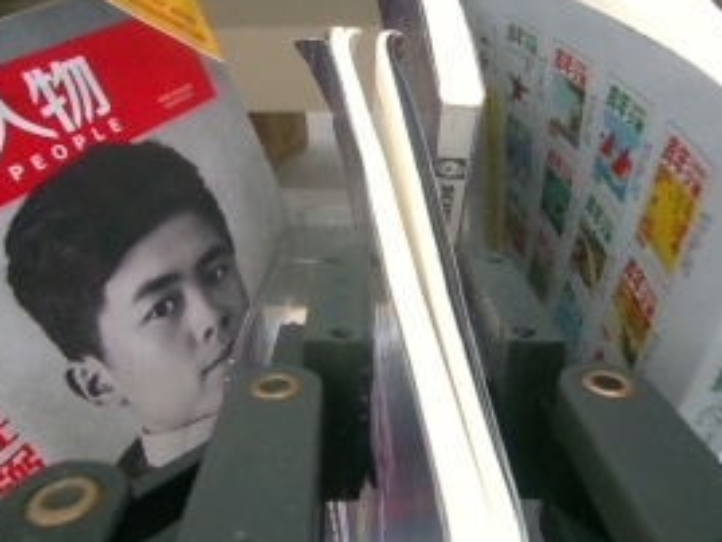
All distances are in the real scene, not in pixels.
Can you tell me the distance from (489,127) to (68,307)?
0.196 m

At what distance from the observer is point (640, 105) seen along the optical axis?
5.98 inches

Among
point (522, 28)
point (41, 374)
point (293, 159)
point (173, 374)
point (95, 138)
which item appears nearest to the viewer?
point (522, 28)

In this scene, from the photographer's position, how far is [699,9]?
0.530ft

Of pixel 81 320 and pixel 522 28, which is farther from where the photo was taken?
pixel 81 320

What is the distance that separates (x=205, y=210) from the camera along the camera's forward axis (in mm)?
297

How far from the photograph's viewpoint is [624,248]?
0.166m

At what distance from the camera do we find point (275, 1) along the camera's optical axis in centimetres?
139.2

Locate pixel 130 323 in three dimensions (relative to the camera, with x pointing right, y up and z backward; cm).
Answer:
(-10.5, -2.4, -26.5)

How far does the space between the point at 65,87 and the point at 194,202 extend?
0.253 ft

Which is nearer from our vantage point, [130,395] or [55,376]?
[55,376]

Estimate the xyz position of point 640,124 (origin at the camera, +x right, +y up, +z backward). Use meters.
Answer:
(0.074, 0.039, -0.153)

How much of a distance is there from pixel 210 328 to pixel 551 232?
17.3cm

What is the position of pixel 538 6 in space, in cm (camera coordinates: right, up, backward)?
(5.9, 8.8, -19.1)

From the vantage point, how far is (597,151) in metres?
0.179

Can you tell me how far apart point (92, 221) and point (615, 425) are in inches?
9.61

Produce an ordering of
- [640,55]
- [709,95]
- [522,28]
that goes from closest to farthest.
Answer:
[709,95]
[640,55]
[522,28]

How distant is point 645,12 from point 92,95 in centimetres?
22.1

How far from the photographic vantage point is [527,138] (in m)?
0.226

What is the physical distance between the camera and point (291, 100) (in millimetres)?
1562

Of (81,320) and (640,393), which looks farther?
(81,320)

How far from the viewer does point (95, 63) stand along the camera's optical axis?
25.7 cm
